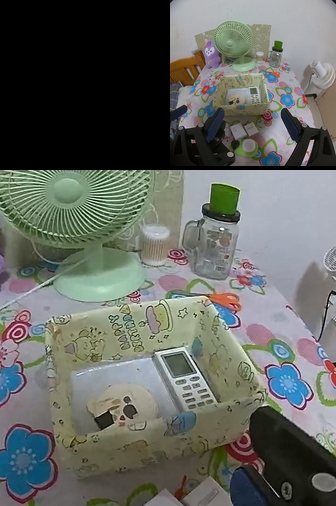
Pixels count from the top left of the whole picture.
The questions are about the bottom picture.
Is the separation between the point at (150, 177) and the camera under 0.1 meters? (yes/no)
no
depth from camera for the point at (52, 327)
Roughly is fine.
Its depth is about 29 centimeters.
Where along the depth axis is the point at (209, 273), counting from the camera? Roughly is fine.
I'd estimate 56 centimeters.
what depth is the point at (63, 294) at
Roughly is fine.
The point at (63, 294) sits about 49 centimeters away.
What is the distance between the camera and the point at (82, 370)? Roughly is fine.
35 centimeters from the camera.
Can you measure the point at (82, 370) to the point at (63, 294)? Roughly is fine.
Around 19 centimeters.
